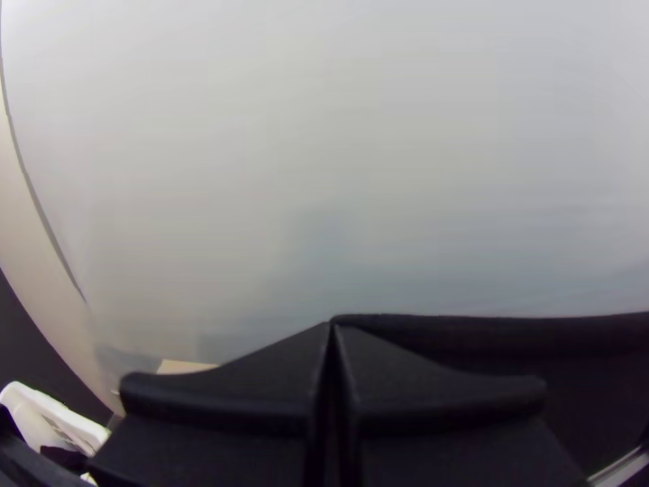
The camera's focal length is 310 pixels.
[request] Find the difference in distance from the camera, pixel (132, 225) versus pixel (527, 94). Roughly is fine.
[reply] The gap is 16 cm.
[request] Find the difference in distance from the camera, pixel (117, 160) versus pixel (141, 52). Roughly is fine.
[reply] The gap is 8 cm.
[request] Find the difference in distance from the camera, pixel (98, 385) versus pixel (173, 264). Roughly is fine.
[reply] The gap is 39 cm.
